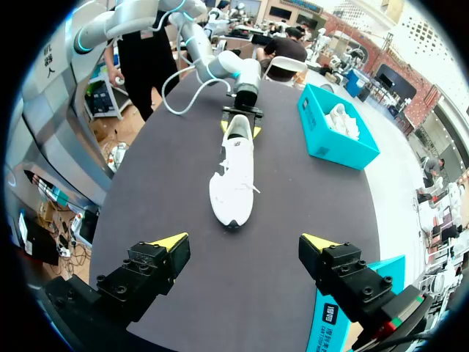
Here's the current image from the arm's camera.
Held up as a printed transparency and seen from its reverse side, which side of the shoe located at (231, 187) would the shoebox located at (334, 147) be on, left or right?
A) left
B) right
-> A
For someone standing across from the camera and looking straight back at it, is the shoe to the left or right of the shoebox?
A) right
B) left
-> A
